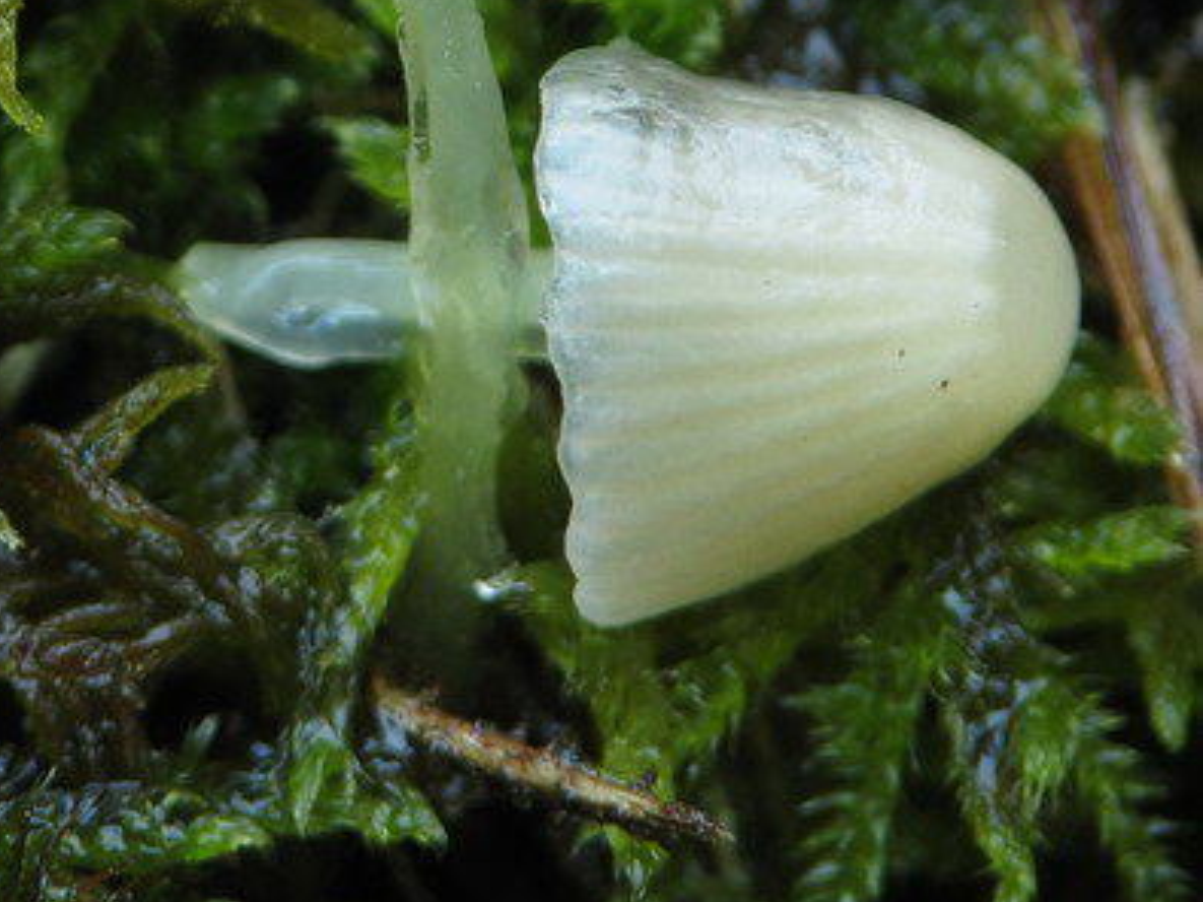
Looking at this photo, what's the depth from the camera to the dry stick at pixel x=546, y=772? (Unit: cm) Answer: Approximately 7.5cm.
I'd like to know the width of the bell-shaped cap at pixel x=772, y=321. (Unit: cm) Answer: It measures about 1.3cm.
